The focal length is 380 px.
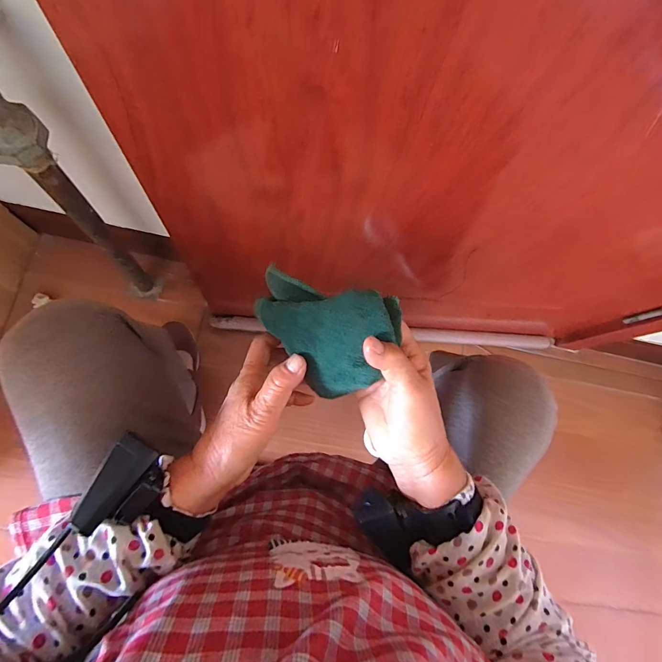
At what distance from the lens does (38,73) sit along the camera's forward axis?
39.9 centimetres

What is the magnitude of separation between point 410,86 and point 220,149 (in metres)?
0.15

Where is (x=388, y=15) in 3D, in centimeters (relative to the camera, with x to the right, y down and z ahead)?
(3.0, -16.3, 19.7)

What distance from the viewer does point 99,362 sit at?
366mm

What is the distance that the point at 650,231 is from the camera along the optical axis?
2.576 feet

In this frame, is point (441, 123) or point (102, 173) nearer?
point (441, 123)

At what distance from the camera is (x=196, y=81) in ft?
0.77

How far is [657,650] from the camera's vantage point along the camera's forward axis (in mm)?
969

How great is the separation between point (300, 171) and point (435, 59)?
133mm

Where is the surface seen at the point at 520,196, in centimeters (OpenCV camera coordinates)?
(17.7, -12.6, 35.7)

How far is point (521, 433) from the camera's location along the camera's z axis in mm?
396

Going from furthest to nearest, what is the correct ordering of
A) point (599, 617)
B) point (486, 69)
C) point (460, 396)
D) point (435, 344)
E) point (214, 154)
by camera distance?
point (599, 617) → point (435, 344) → point (460, 396) → point (214, 154) → point (486, 69)

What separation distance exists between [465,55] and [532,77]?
1.84 inches

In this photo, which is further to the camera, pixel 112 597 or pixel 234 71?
pixel 112 597

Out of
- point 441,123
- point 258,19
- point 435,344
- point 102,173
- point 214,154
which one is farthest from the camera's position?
point 435,344

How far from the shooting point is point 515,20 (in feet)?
0.65

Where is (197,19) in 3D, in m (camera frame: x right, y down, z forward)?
(-0.070, -0.162, 0.199)

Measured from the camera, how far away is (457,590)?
30.3 cm

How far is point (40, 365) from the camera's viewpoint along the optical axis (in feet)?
1.15

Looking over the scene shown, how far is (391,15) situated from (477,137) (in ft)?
0.37

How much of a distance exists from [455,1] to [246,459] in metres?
0.32

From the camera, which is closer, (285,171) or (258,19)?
(258,19)

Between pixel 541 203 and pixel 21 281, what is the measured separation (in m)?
0.95
